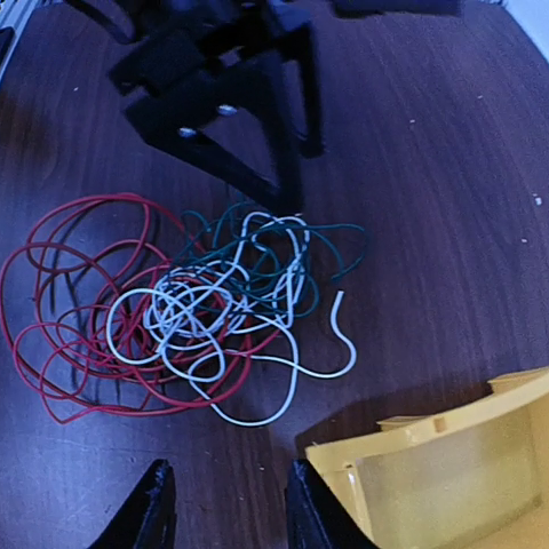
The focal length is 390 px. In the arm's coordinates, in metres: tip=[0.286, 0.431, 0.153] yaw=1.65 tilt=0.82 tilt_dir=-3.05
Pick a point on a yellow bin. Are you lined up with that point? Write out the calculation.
Yellow bin: at (486, 474)
Spot straight below the gripper: (232, 451)
Error right in the image ≈ 0.174 m
Error up in the image ≈ -0.037 m
Image right, in the arm's axes = (cos(yaw), sin(yaw)) = (cos(1.65), sin(1.65)) = (-0.079, 0.997)
Image up, in the arm's axes = (-sin(yaw), cos(yaw)) = (-0.997, -0.079)
Move = error right × image right + error up × image up = 0.174 × (-0.079, 0.997) + (-0.037) × (-0.997, -0.079) = (0.023, 0.176) m
Target = tip + move = (0.286, 0.431) + (0.023, 0.176) = (0.309, 0.607) m
Distance to move = √(0.023² + 0.176²) = 0.177 m
Lined up (within 0.02 m)? 0.177 ≥ 0.02, so no
